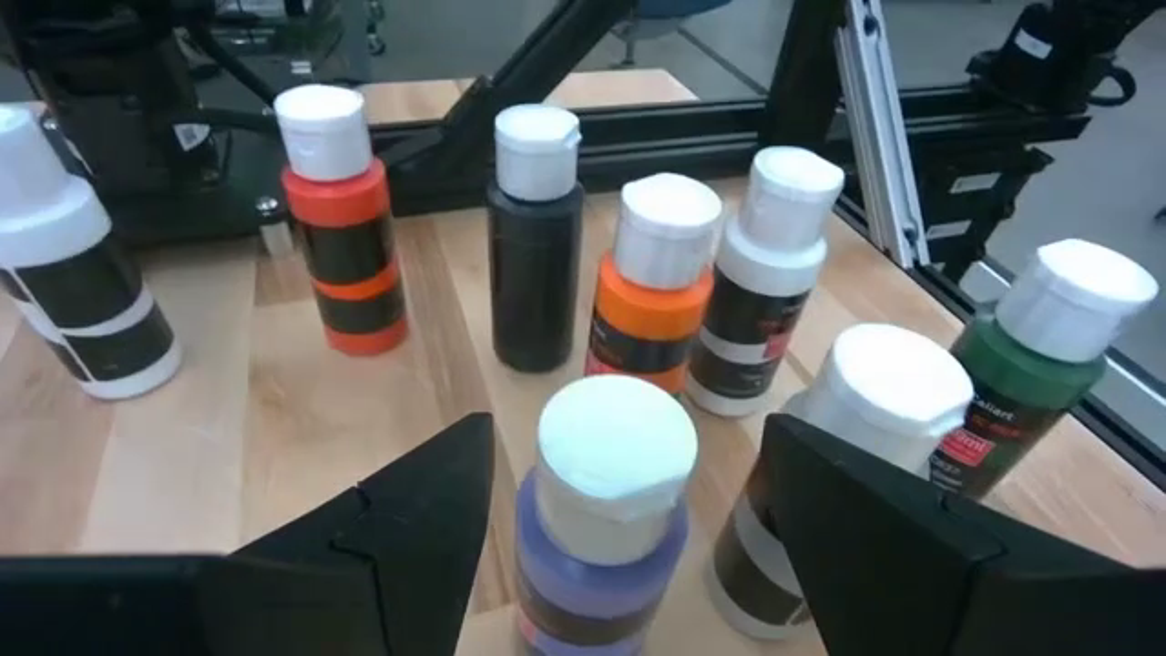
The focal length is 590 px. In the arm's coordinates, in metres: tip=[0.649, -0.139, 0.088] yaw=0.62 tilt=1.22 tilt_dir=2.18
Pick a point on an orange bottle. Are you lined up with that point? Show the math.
Orange bottle: pixel (658, 276)
Where the gripper would land, going straight down: (641, 436)
Gap right in the image ~ 0.009 m
Gap up in the image ~ 0.061 m
Image right, in the arm's axes = (cos(yaw), sin(yaw)) = (cos(0.62), sin(0.62)) = (0.814, 0.581)
Image up, in the arm's axes = (-sin(yaw), cos(yaw)) = (-0.581, 0.814)
Move = gap right * image right + gap up * image up = 0.009 * (0.814, 0.581) + 0.061 * (-0.581, 0.814) = (-0.028, 0.055) m
New position = tip + move = (0.649, -0.139) + (-0.028, 0.055) = (0.621, -0.084) m
Distance to move = sqrt((-0.028)**2 + 0.055**2) = 0.062 m
Lined up (within 0.02 m)? 0.062 >= 0.02, so no
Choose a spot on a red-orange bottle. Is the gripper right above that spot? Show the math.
Red-orange bottle: pixel (341, 217)
Where the gripper would land, going straight down: (641, 436)
Gap right in the image ~ -0.093 m
Gap up in the image ~ 0.104 m
Image right, in the arm's axes = (cos(yaw), sin(yaw)) = (cos(0.62), sin(0.62)) = (0.814, 0.581)
Image up, in the arm's axes = (-sin(yaw), cos(yaw)) = (-0.581, 0.814)
Move = gap right * image right + gap up * image up = -0.093 * (0.814, 0.581) + 0.104 * (-0.581, 0.814) = (-0.136, 0.031) m
New position = tip + move = (0.649, -0.139) + (-0.136, 0.031) = (0.513, -0.108) m
Distance to move = sqrt((-0.136)**2 + 0.031**2) = 0.139 m
Lined up (within 0.02 m)? 0.139 >= 0.02, so no
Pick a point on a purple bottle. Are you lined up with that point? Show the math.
Purple bottle: pixel (605, 478)
Where the gripper would land, going straight down: (641, 436)
Gap right in the image ~ -0.007 m
Gap up in the image ~ -0.016 m
Image right, in the arm's axes = (cos(yaw), sin(yaw)) = (cos(0.62), sin(0.62)) = (0.814, 0.581)
Image up, in the arm's axes = (-sin(yaw), cos(yaw)) = (-0.581, 0.814)
Move = gap right * image right + gap up * image up = -0.007 * (0.814, 0.581) + (-0.016) * (-0.581, 0.814) = (0.004, -0.017) m
New position = tip + move = (0.649, -0.139) + (0.004, -0.017) = (0.653, -0.156) m
Distance to move = sqrt(0.004**2 + (-0.017)**2) = 0.017 m
Lined up (within 0.02 m)? 0.017 < 0.02, so yes
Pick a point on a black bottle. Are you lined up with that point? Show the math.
Black bottle: pixel (538, 237)
Where the gripper would land, going straight down: (641, 436)
Gap right in the image ~ -0.025 m
Gap up in the image ~ 0.100 m
Image right, in the arm's axes = (cos(yaw), sin(yaw)) = (cos(0.62), sin(0.62)) = (0.814, 0.581)
Image up, in the arm's axes = (-sin(yaw), cos(yaw)) = (-0.581, 0.814)
Move = gap right * image right + gap up * image up = -0.025 * (0.814, 0.581) + 0.100 * (-0.581, 0.814) = (-0.078, 0.067) m
New position = tip + move = (0.649, -0.139) + (-0.078, 0.067) = (0.571, -0.072) m
Distance to move = sqrt((-0.078)**2 + 0.067**2) = 0.103 m
Lined up (within 0.02 m)? 0.103 >= 0.02, so no
